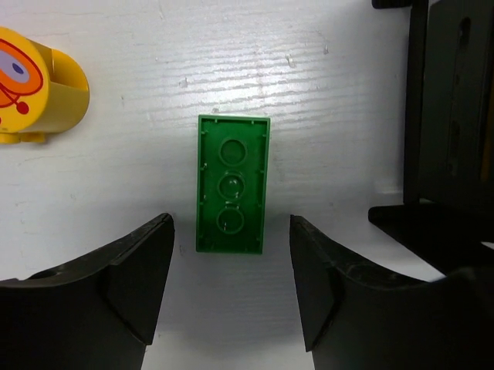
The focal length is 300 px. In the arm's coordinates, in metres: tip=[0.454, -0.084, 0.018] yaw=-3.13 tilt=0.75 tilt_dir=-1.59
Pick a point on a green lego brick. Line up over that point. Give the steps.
Green lego brick: pixel (231, 183)
Where the gripper would land: (230, 221)
Offset right in the picture ≈ 0.001 m
Offset up in the picture ≈ 0.020 m
Picture right, in the arm's axes = (cos(yaw), sin(yaw)) = (cos(-3.13), sin(-3.13)) = (-1.000, -0.012)
Picture up, in the arm's axes = (-sin(yaw), cos(yaw)) = (0.012, -1.000)
Move = offset right × picture right + offset up × picture up = 0.001 × (-1.000, -0.012) + 0.020 × (0.012, -1.000) = (-0.001, -0.020) m
New position = tip + move = (0.454, -0.084) + (-0.001, -0.020) = (0.453, -0.104) m
Length of the move = √((-0.001)² + (-0.020)²) = 0.02002 m
Lined up already (within 0.02 m)? 0.02002 ≥ 0.02, so no
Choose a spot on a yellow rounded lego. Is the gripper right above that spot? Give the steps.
Yellow rounded lego: pixel (35, 85)
Where the gripper would land: (230, 221)
Offset right in the picture ≈ -0.072 m
Offset up in the picture ≈ 0.060 m
Picture right, in the arm's axes = (cos(yaw), sin(yaw)) = (cos(-3.13), sin(-3.13)) = (-1.000, -0.012)
Picture up, in the arm's axes = (-sin(yaw), cos(yaw)) = (0.012, -1.000)
Move = offset right × picture right + offset up × picture up = -0.072 × (-1.000, -0.012) + 0.060 × (0.012, -1.000) = (0.073, -0.059) m
New position = tip + move = (0.454, -0.084) + (0.073, -0.059) = (0.527, -0.143) m
Length of the move = √(0.073² + (-0.059)²) = 0.094 m
Lined up (within 0.02 m)? 0.094 ≥ 0.02, so no
